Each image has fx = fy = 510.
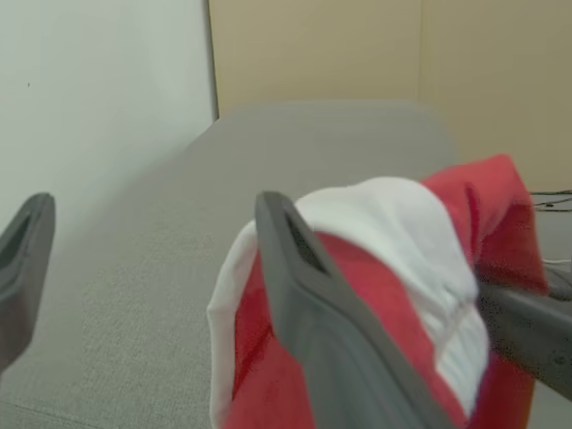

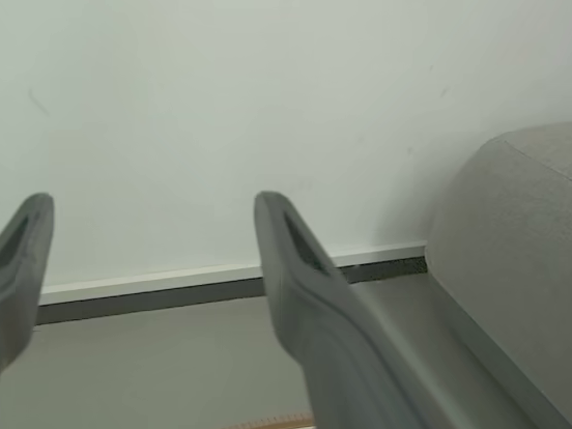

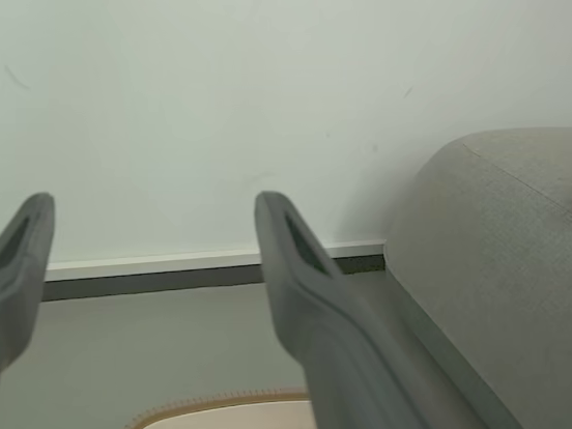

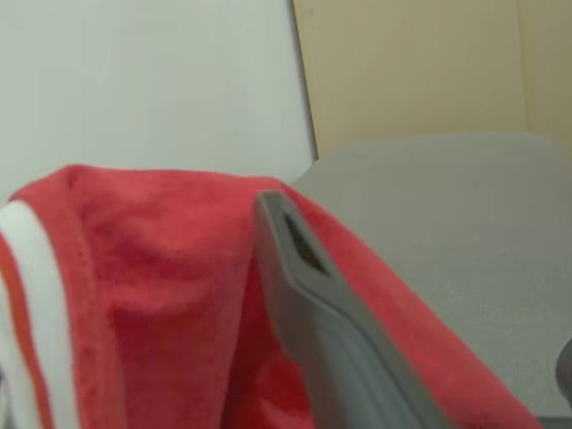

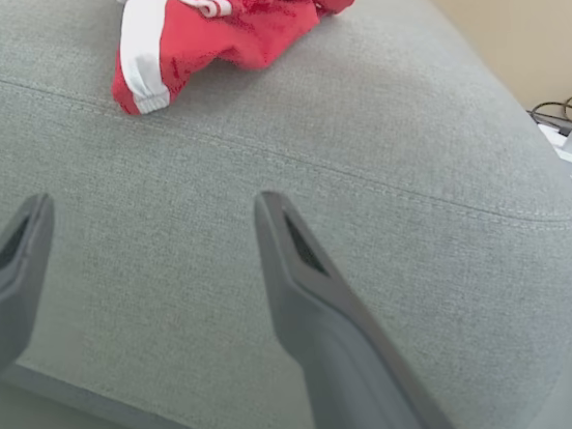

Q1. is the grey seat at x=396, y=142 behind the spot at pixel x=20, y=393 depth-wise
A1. No.

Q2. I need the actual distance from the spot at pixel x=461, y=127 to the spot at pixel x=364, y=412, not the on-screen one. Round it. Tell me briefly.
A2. 1 foot

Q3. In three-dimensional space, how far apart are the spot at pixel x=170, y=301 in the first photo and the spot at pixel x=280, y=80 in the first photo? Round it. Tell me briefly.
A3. Close to 3 feet.

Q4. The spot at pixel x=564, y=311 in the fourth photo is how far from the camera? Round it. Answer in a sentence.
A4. It's 2 feet away.

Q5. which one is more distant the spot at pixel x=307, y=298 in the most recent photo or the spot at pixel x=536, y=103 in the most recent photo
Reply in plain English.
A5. Farther: the spot at pixel x=536, y=103 in the most recent photo

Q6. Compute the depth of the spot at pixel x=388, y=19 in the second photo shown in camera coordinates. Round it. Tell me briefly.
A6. Depth: 2 feet.

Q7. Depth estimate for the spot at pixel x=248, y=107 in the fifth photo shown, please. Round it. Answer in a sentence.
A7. Its depth is about 1 foot.

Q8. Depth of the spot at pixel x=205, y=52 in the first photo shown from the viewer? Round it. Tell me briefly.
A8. Looks like 5 feet.

